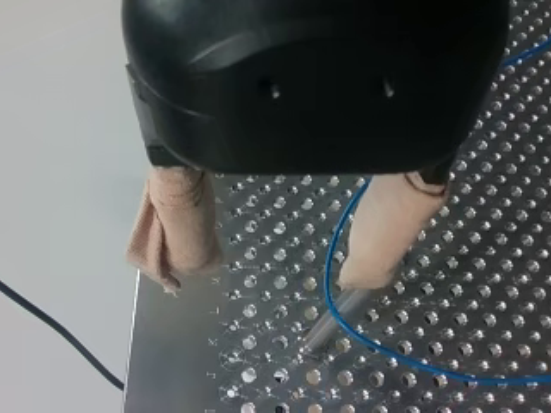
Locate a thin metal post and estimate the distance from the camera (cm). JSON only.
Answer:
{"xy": [322, 334], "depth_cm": 29.9}

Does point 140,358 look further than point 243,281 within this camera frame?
No

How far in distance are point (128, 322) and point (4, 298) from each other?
0.283 ft

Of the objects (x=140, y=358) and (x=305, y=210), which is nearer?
(x=140, y=358)

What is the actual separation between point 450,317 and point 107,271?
0.751 feet

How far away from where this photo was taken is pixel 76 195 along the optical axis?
359 millimetres

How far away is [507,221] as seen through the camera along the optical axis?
1.290 feet

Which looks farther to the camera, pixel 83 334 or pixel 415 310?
pixel 415 310

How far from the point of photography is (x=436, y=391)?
1.080 ft

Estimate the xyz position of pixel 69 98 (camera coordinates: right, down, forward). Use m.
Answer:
(-0.157, -0.082, 0.396)

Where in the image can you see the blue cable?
[328, 265]

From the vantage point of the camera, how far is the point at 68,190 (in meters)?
0.360

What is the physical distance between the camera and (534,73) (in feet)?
1.531

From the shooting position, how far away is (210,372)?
315mm

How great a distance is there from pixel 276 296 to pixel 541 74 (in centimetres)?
31.2

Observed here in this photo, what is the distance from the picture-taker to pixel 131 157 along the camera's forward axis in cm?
37.8

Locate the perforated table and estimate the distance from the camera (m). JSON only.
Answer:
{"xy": [539, 258], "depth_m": 0.382}

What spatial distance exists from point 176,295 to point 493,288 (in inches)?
8.52

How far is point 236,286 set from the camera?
34.2cm

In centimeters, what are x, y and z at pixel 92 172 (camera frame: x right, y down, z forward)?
(-13.0, -2.4, 36.8)
